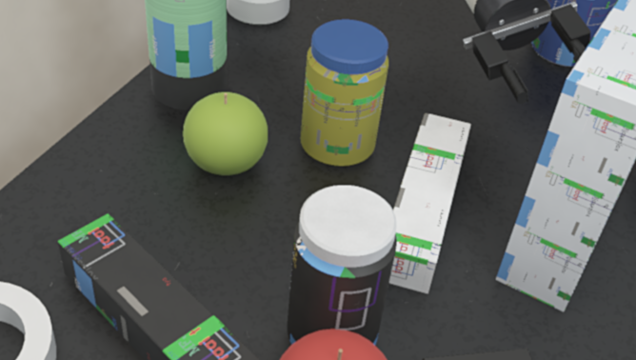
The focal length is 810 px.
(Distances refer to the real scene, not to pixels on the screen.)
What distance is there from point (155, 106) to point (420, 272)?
0.328 meters

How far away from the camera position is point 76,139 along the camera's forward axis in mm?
764

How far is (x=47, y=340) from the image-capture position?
22.54 inches

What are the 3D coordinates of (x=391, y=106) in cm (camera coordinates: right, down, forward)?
(7.6, -7.6, 83.7)

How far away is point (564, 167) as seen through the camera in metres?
0.576

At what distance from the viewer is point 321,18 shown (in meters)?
0.949

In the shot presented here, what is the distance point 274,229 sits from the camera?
2.295 ft

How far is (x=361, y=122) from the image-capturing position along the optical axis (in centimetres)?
72.5

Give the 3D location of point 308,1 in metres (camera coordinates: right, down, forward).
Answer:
(-0.012, -0.215, 0.974)

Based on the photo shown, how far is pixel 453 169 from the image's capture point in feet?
2.342

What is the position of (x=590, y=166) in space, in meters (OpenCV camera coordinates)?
(0.189, -0.010, 0.564)

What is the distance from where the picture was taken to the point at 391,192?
744mm

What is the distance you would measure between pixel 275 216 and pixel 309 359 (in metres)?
0.212

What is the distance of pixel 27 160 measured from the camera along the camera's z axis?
1024 millimetres
